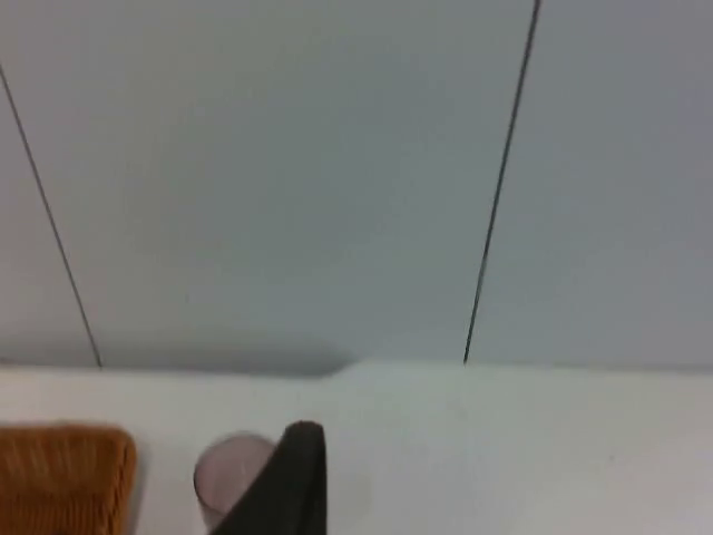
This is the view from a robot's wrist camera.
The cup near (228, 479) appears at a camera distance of 56.7cm.
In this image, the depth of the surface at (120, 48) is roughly 51.6cm.
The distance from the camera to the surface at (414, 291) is 67.7cm.
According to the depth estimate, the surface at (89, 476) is 60.8cm from the camera.
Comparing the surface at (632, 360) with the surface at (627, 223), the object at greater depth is the surface at (632, 360).
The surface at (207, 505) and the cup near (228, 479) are 6.3cm apart.
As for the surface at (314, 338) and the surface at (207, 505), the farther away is the surface at (314, 338).
